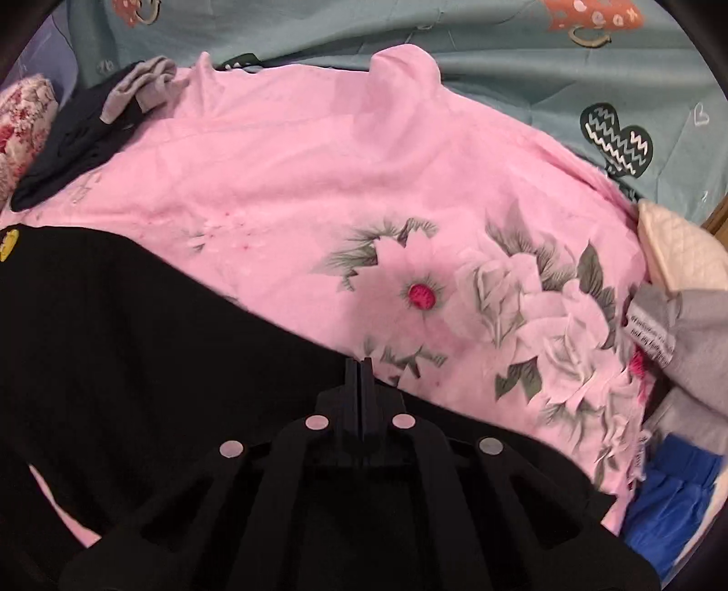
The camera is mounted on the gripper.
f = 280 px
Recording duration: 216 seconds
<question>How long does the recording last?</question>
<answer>216 seconds</answer>
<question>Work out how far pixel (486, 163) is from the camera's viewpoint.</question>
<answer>around 164 mm</answer>
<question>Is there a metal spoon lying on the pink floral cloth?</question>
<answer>No, there is no spoon on the pink floral cloth.</answer>
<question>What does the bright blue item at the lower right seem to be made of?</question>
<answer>Fabric</answer>
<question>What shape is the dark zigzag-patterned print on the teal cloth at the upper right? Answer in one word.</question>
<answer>Heart</answer>
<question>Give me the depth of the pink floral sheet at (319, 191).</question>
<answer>around 163 mm</answer>
